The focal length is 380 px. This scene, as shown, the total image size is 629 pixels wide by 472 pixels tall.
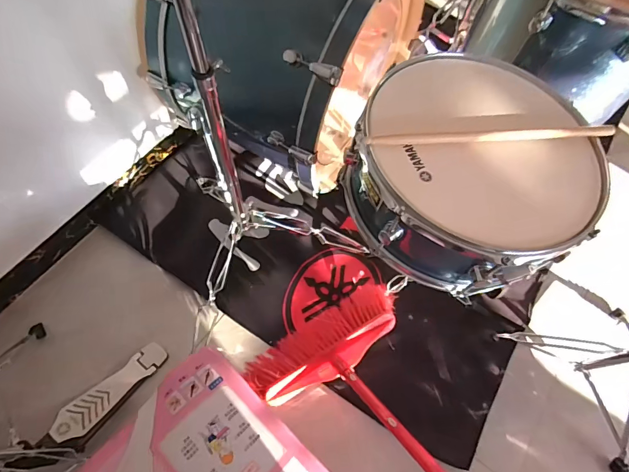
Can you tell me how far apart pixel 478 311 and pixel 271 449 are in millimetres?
671

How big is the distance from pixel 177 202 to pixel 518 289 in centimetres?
99.1

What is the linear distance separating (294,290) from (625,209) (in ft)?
3.789

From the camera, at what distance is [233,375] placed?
2.062ft

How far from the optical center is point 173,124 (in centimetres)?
111.3

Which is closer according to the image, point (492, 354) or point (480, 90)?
point (480, 90)

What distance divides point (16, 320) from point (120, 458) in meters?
0.611

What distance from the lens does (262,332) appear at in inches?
38.22

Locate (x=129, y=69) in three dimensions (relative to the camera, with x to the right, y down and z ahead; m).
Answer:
(-0.437, -0.392, 0.901)

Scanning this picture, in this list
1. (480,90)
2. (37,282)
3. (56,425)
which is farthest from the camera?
(37,282)

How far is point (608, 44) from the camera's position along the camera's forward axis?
669 mm

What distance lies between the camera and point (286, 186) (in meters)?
1.178

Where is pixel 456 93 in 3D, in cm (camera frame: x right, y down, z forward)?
(21.6, -21.6, 57.8)

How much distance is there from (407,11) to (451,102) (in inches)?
22.13

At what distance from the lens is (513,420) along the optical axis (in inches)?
35.61

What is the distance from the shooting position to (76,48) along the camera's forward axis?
0.796m

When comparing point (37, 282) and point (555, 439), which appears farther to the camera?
point (37, 282)

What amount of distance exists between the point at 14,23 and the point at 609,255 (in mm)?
1796

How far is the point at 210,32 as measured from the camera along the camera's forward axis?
33.34 inches

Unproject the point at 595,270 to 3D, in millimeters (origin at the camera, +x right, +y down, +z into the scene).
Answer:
(1039, 129, 1384)

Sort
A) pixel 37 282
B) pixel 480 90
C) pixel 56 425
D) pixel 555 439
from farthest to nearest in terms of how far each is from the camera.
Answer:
pixel 37 282 → pixel 555 439 → pixel 56 425 → pixel 480 90

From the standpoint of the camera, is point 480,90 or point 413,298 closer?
point 480,90

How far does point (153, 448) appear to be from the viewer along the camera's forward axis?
0.551m
